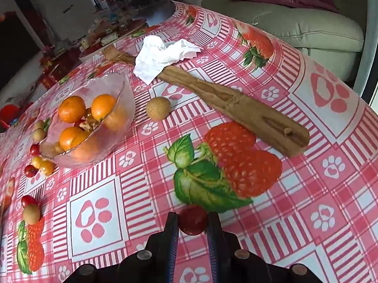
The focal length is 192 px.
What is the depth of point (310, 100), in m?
0.14
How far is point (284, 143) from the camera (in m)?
0.13
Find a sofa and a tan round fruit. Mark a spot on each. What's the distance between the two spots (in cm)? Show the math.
Sofa: pixel (289, 22), depth ~ 38.7 cm
Tan round fruit: pixel (158, 108), depth ~ 18.2 cm
Offset in the image plane ~ 49.9 cm
Depth offset = 38.7 - 18.2 = 20.5 cm
Total distance = sqrt(offset in the image plane**2 + depth offset**2) = sqrt(49.9**2 + 20.5**2) = 53.9 cm
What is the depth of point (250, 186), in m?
0.14
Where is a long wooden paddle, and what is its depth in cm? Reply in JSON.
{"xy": [227, 104], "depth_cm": 17.0}
